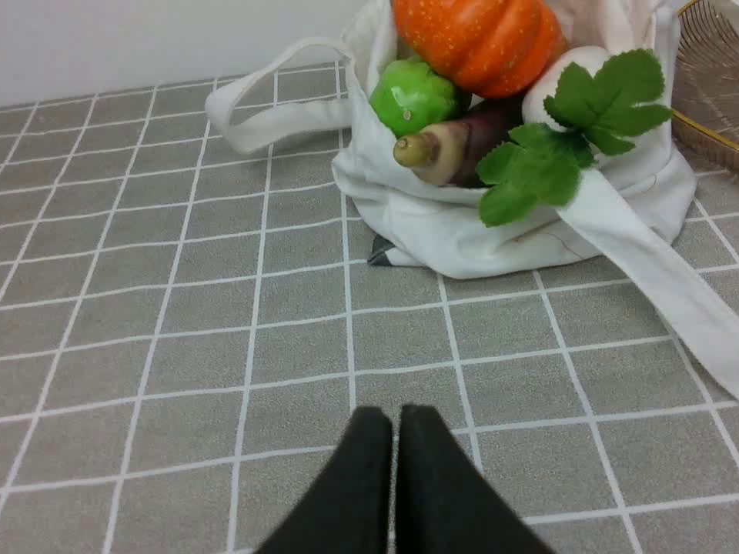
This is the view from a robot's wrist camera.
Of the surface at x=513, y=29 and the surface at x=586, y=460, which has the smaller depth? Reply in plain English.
Of the surface at x=586, y=460 and the surface at x=513, y=29, the one nearer the lens is the surface at x=586, y=460.
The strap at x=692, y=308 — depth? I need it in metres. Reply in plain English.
The image puts the strap at x=692, y=308 at a depth of 0.256 meters.
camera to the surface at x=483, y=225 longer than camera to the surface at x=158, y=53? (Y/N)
N
